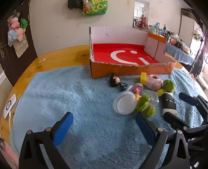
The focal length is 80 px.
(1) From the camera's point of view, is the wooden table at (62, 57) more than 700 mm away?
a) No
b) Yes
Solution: a
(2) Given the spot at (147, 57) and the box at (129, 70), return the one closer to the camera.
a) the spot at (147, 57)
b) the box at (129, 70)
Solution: b
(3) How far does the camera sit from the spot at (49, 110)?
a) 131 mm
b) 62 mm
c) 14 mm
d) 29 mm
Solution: a
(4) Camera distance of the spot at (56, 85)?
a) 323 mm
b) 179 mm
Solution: b
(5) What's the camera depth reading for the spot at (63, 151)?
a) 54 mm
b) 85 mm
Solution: b
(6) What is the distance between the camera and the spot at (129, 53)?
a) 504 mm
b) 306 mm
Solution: b
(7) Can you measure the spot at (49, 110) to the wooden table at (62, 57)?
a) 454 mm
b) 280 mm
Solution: b
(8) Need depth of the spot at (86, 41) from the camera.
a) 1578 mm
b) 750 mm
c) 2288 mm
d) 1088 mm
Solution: d
